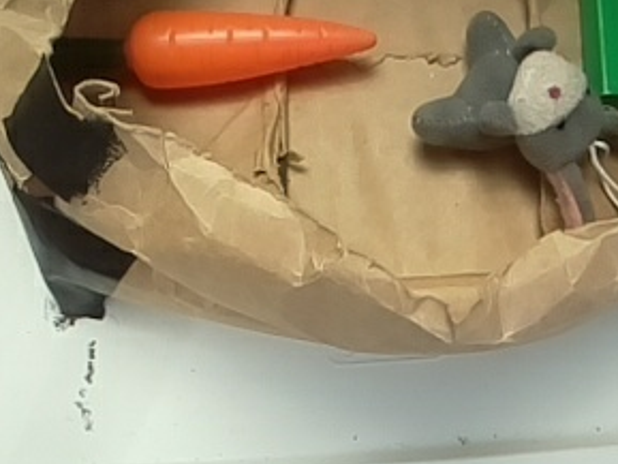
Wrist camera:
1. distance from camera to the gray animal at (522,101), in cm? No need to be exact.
~25 cm
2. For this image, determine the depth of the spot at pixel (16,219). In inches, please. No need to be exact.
~11 in
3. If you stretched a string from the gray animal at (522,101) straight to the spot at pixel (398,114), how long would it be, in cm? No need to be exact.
~6 cm
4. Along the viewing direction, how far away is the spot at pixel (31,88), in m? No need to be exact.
~0.17 m
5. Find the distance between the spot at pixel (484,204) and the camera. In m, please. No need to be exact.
~0.29 m
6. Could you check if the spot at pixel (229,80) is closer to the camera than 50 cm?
Yes
